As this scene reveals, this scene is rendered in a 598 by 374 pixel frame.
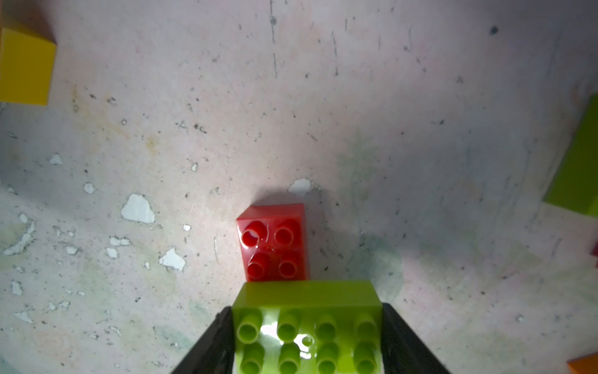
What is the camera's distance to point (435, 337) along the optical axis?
13.0 cm

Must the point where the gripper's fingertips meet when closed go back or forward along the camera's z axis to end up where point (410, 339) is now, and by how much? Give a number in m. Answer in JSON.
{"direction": "back", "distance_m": 0.024}

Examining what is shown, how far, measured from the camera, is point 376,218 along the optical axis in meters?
0.12

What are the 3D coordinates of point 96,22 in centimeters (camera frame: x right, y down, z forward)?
(-10.3, -8.0, 10.6)

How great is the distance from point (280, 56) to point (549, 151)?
13.5 cm

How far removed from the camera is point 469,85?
9.7 cm

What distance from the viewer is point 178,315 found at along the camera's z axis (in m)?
0.14

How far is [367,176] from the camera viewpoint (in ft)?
0.36

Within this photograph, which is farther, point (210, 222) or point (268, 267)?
point (210, 222)

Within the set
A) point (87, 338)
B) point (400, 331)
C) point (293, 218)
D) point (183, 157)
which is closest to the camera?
point (400, 331)

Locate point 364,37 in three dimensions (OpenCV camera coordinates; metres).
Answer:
(0.029, -0.066, 0.096)

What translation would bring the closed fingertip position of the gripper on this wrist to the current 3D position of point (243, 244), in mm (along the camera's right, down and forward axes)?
(-28, -28, 2)

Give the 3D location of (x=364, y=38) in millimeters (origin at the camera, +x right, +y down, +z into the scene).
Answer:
(29, -66, 96)

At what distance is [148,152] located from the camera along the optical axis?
120 mm

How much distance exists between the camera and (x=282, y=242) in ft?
0.31

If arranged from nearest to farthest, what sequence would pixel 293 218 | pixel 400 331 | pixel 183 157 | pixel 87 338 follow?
pixel 400 331, pixel 293 218, pixel 183 157, pixel 87 338

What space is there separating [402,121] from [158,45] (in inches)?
5.00

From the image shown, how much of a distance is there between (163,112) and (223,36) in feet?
0.16

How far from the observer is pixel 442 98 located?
0.10m

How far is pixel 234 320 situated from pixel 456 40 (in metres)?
0.14

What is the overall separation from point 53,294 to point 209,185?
5.85 inches

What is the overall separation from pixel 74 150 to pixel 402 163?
0.19 meters

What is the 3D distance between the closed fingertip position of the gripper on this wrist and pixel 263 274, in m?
0.02

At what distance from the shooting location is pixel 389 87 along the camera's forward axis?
0.10 meters

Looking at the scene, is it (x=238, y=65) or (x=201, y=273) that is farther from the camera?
(x=201, y=273)

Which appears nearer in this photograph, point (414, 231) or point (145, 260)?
point (414, 231)

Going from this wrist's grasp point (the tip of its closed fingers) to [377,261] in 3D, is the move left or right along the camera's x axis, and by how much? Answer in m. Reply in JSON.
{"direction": "right", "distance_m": 0.043}
